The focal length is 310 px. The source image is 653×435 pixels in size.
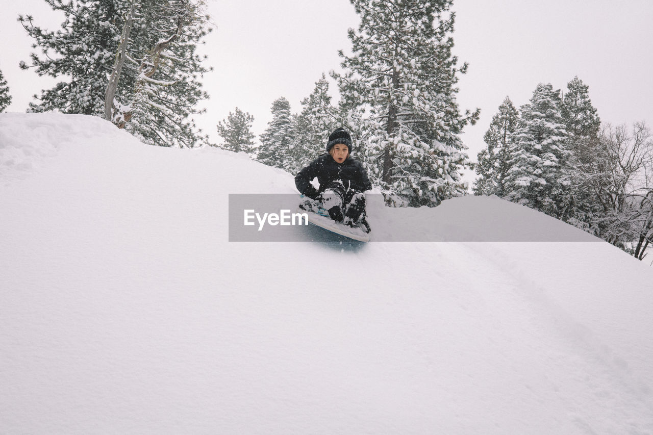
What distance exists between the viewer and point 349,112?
491 inches

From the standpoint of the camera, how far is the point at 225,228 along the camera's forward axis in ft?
15.0

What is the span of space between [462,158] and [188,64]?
13355 mm

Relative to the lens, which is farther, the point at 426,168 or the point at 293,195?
the point at 426,168

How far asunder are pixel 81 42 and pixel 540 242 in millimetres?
17769

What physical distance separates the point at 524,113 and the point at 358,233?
23698 mm

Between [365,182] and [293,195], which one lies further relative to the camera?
[293,195]

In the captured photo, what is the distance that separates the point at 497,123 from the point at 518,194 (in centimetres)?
1206

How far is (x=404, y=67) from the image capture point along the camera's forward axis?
12.3m

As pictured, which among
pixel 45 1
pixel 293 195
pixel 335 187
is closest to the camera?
pixel 335 187

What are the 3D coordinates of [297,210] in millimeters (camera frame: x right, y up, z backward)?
(-463, 115, -4977)

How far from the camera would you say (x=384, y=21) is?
508 inches

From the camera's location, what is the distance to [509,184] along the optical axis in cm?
2105

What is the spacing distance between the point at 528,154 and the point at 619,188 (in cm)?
509

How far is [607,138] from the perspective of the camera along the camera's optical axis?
18.8 metres

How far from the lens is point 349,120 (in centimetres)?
1235

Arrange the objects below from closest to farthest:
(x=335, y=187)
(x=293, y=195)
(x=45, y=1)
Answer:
1. (x=335, y=187)
2. (x=293, y=195)
3. (x=45, y=1)

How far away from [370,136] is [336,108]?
1.93 metres

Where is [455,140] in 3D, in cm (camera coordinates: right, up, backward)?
(626, 373, -1500)

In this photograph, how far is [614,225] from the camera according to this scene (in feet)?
54.1

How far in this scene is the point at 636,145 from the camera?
1781 centimetres

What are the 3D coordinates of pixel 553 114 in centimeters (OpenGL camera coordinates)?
(1574, 715, -2150)
